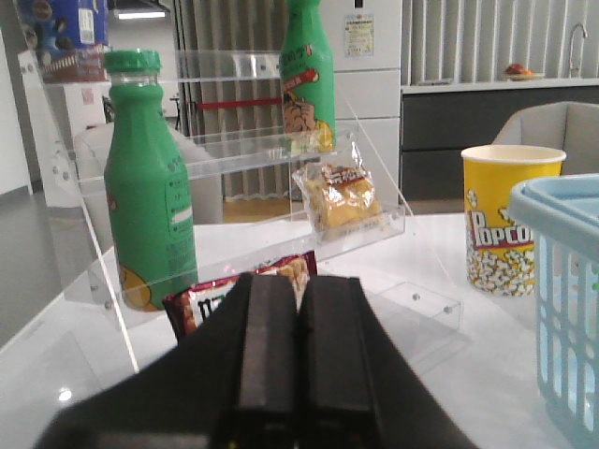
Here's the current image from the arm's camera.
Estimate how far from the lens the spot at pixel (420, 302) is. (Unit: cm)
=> ~59.0 cm
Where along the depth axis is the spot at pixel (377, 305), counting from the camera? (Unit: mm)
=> ~587 mm
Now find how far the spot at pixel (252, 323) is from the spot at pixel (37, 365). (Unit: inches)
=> ~19.7 in
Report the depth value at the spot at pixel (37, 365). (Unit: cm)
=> ~48.9 cm
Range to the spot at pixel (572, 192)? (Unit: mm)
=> ~400 mm
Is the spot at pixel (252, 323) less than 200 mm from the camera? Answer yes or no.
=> yes
